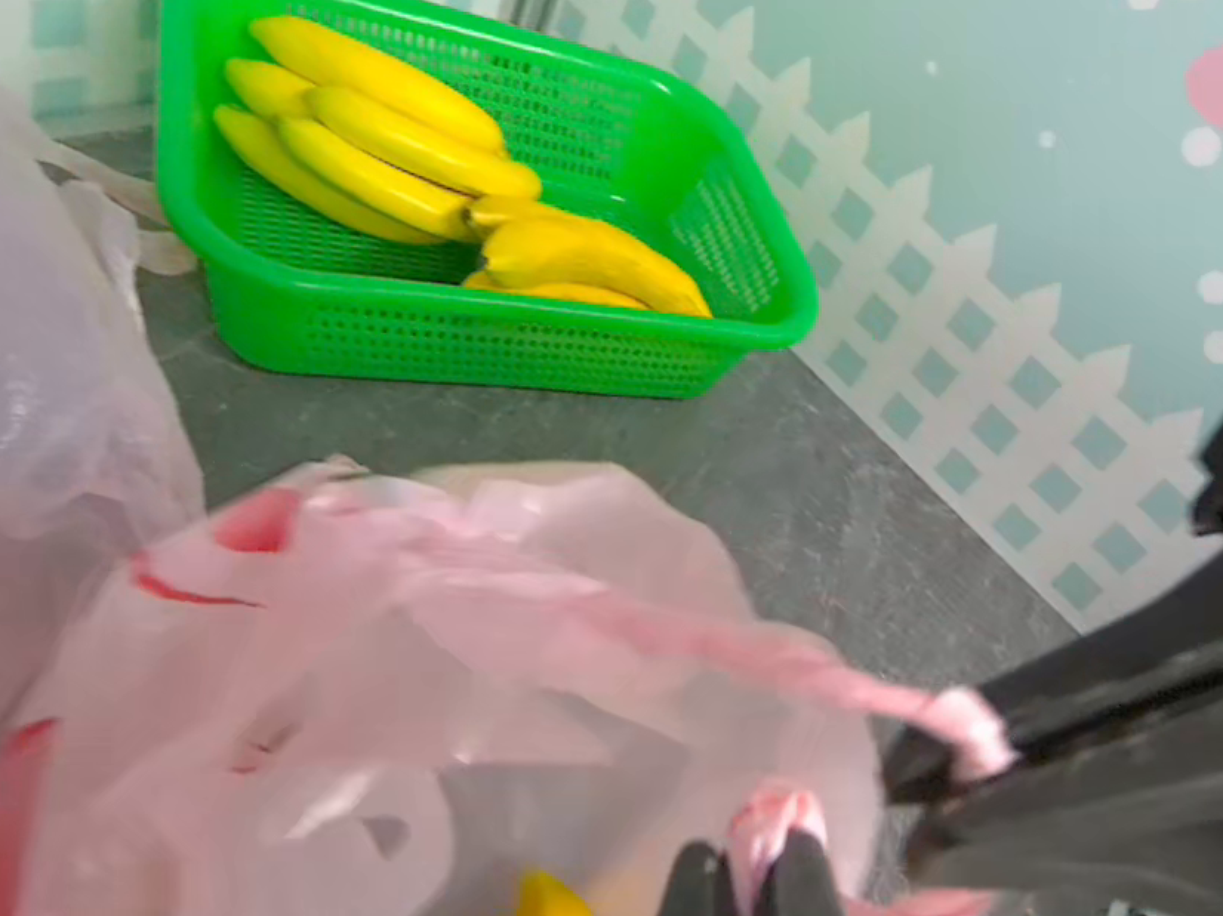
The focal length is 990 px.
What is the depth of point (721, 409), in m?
0.691
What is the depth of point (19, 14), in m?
0.564
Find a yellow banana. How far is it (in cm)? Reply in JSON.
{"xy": [301, 43], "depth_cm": 59.0}
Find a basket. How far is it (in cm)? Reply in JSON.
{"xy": [330, 302], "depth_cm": 46.9}
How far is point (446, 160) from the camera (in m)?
0.594
